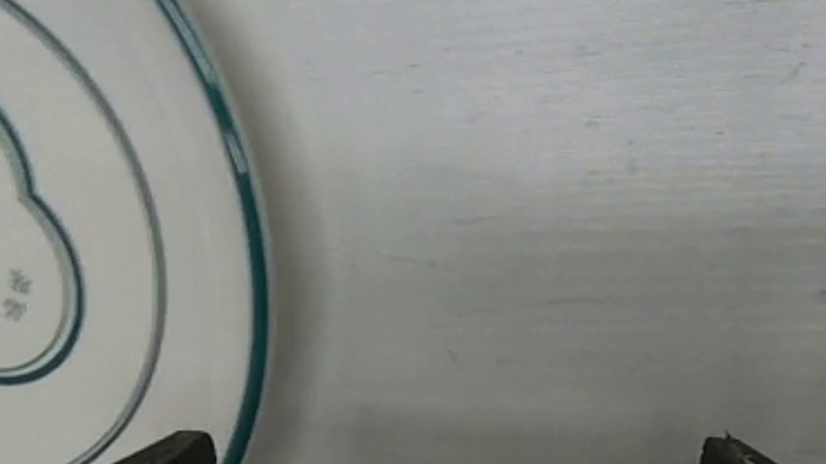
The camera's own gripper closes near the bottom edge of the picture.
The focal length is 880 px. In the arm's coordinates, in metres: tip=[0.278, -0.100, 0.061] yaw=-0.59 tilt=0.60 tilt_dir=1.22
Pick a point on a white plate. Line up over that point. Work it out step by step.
White plate: pixel (25, 248)
Spot straight below the gripper: (498, 365)
Gap right in the picture: about -0.117 m
Gap up in the picture: about 0.023 m
Picture right, in the arm's axes = (cos(yaw), sin(yaw)) = (cos(-0.59), sin(-0.59)) = (0.831, -0.556)
Picture up, in the arm's axes = (-sin(yaw), cos(yaw)) = (0.556, 0.831)
Move = gap right * picture right + gap up * picture up = -0.117 * (0.831, -0.556) + 0.023 * (0.556, 0.831) = (-0.084, 0.084) m
Goal = tip + move = (0.278, -0.100) + (-0.084, 0.084) = (0.194, -0.016) m
Distance to move = sqrt((-0.084)^2 + 0.084^2) = 0.119 m
Lined up to begin with (within 0.02 m)? 0.119 >= 0.02, so no
